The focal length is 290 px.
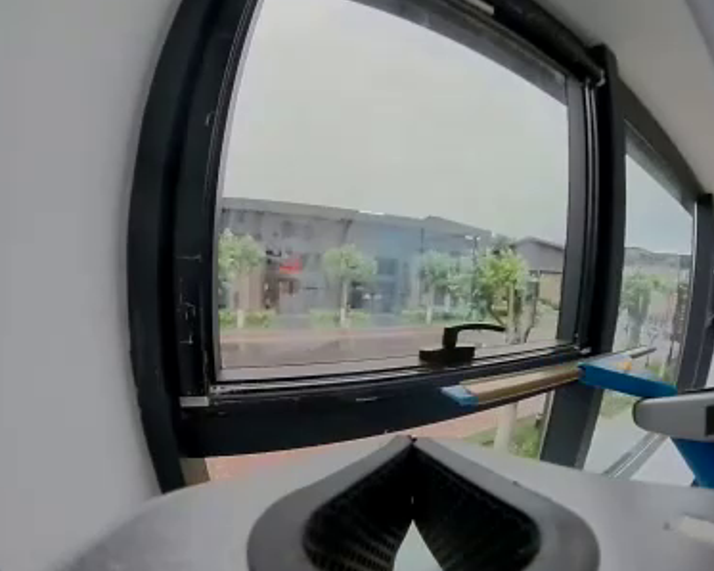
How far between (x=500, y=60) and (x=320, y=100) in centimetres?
46.0

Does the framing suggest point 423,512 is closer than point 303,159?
Yes

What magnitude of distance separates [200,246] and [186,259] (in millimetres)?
22

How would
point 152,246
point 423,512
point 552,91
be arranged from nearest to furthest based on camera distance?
point 423,512 → point 152,246 → point 552,91

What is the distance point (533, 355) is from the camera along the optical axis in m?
0.532

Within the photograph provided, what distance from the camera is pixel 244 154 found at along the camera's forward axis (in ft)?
1.288

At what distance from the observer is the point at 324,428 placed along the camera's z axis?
0.394 metres

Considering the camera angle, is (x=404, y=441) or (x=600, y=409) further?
(x=600, y=409)

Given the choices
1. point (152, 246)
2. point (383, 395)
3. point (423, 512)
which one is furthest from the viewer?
point (383, 395)

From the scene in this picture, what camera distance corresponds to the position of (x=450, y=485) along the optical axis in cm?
7.5

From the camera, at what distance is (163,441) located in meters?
0.301

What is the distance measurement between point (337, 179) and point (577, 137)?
2.111 feet

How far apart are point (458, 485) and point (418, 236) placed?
0.452 metres

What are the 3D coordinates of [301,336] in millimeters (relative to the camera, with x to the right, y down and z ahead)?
(-86, 77, 443)

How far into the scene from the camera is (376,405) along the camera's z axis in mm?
417

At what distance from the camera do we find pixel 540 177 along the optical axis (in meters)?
0.581

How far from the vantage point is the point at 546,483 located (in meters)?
0.058

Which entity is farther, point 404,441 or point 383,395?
point 383,395

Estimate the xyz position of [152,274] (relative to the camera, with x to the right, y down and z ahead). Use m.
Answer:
(-0.221, -0.013, 0.288)

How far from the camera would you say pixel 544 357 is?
0.533 metres

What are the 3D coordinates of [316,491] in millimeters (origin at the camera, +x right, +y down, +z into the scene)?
(-13, 56, 69)

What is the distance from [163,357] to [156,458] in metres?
0.134

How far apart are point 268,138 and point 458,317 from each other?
44.4 centimetres
